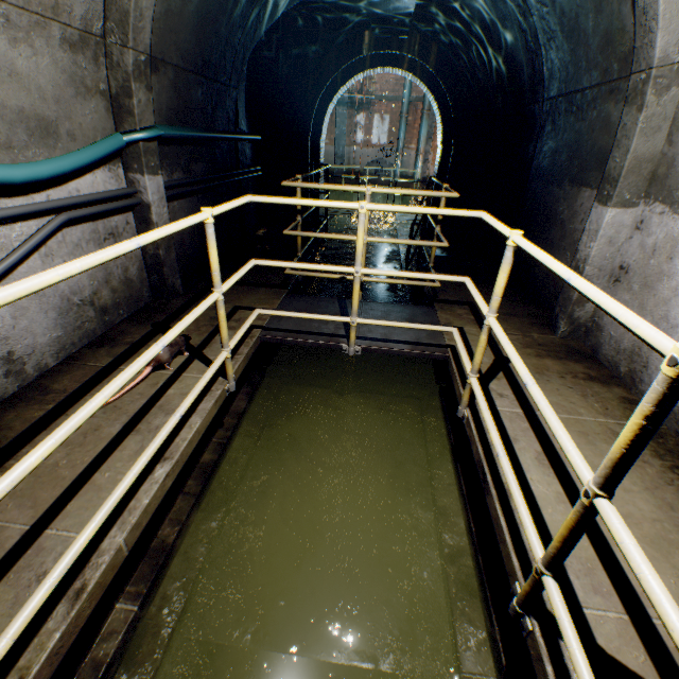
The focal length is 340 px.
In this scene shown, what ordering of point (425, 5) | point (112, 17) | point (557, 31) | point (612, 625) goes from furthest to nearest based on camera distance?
point (425, 5) > point (557, 31) > point (112, 17) > point (612, 625)

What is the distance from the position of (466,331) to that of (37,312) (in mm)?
3678

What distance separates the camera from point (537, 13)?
4012 millimetres

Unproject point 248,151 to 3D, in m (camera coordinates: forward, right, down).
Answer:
(7.02, -1.87, -3.89)

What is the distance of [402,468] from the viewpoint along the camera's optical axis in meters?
3.20

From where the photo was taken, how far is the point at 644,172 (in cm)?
271

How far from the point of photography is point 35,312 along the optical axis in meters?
2.48

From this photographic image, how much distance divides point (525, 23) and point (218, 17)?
12.5ft

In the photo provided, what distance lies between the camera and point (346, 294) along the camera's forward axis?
6773mm

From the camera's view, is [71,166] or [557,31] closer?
[71,166]

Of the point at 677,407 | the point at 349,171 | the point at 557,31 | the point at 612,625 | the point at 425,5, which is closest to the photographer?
the point at 612,625

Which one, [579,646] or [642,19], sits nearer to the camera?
[579,646]

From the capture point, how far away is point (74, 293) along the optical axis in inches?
110

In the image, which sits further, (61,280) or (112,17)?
(112,17)

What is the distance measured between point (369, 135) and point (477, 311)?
71.5ft

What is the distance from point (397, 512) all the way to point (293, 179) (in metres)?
3.57

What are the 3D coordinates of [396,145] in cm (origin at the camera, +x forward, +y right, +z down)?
(2178, 364, -1242)

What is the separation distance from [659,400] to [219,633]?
8.39 ft

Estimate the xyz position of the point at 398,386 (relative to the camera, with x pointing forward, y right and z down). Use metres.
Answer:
(4.27, 0.74, 0.59)

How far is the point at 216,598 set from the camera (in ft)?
7.30

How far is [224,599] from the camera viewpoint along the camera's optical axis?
222 centimetres

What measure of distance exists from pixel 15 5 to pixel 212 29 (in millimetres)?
2532

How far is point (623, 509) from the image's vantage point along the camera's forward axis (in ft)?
5.99
